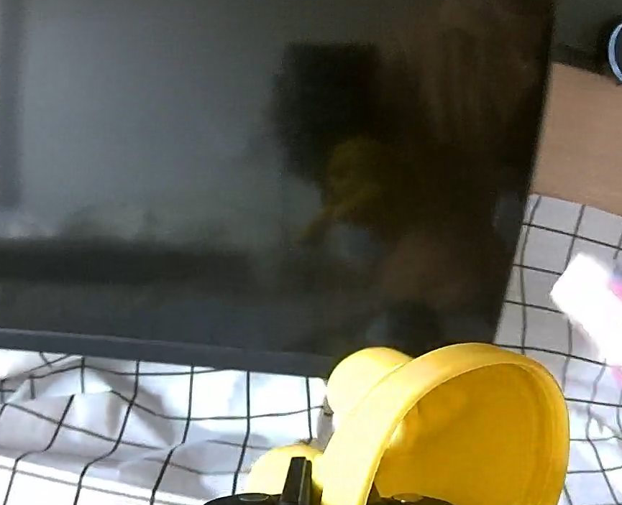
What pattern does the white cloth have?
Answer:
It has a grid of thin dark lines.
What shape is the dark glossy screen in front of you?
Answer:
It is rectangular.
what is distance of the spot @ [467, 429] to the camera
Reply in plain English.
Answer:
The spot @ [467, 429] has a depth from the camera of 15.1 cm.
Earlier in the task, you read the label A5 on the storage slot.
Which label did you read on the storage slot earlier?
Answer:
The storage slot's label was A5.
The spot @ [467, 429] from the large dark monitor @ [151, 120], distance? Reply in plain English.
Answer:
The estimated distance from the large dark monitor @ [151, 120] to the spot @ [467, 429] is 23.6 cm.
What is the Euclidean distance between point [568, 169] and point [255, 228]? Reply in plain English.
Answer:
The straight-line distance between point [568, 169] and point [255, 228] is 28.5 cm.
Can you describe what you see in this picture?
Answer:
A dark, reflective screen sits over a white cloth with dark lines, with yellow gripper parts at the bottom and a blurry white and pink item at the right.
